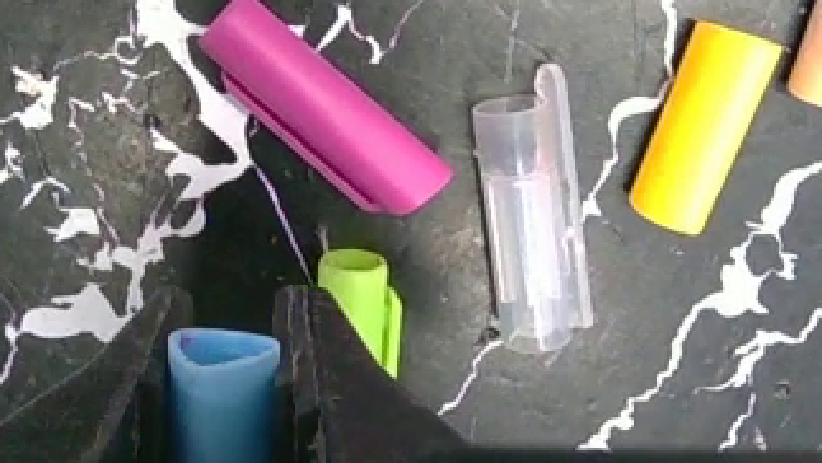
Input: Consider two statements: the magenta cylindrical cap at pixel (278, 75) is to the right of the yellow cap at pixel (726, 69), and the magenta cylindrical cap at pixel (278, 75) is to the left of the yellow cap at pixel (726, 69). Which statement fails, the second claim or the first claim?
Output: the first claim
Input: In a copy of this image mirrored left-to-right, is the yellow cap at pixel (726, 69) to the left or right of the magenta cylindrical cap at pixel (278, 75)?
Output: left
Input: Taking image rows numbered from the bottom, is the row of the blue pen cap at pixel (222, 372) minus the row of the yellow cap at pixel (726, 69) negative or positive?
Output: negative
